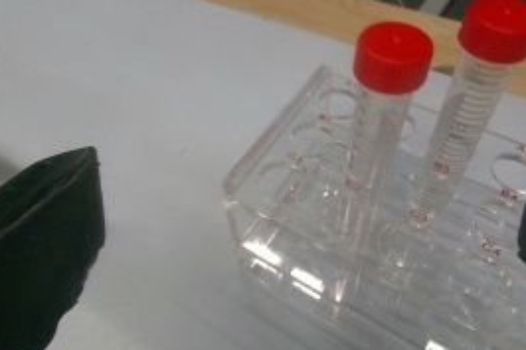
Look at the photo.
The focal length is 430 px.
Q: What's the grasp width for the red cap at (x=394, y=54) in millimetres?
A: ~19 mm.
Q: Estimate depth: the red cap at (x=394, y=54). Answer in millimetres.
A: ~114 mm.
